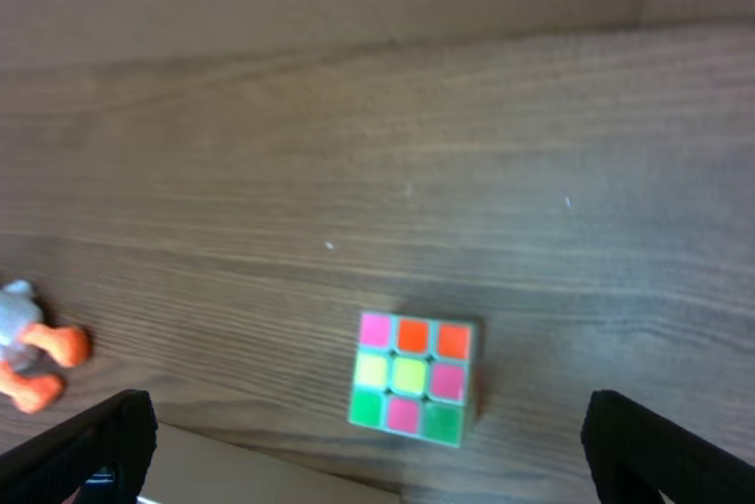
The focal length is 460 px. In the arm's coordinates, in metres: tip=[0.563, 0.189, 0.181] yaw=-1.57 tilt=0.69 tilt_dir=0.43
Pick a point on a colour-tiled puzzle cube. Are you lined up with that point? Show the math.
Colour-tiled puzzle cube: pixel (411, 389)
Going straight down, the gripper lands at: (451, 373)
Error right in the image ≈ -0.019 m
Error up in the image ≈ -0.009 m
Image right, in the arm's axes = (cos(yaw), sin(yaw)) = (cos(-1.57), sin(-1.57)) = (0.001, -1.000)
Image up, in the arm's axes = (-sin(yaw), cos(yaw)) = (1.000, 0.001)
Move = error right × image right + error up × image up = -0.019 × (0.001, -1.000) + (-0.009) × (1.000, 0.001) = (-0.009, 0.019) m
New position = tip + move = (0.563, 0.189) + (-0.009, 0.019) = (0.554, 0.208) m
Distance to move = √((-0.009)² + 0.019²) = 0.021 m
Lined up (within 0.02 m)? 0.021 ≥ 0.02, so no
